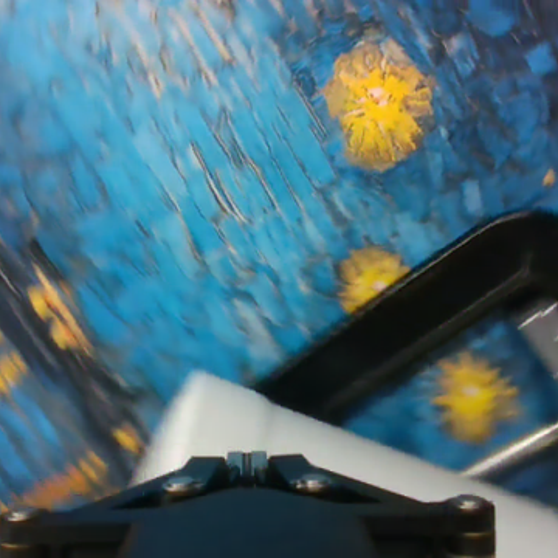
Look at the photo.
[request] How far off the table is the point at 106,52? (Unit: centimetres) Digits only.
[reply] 0.0
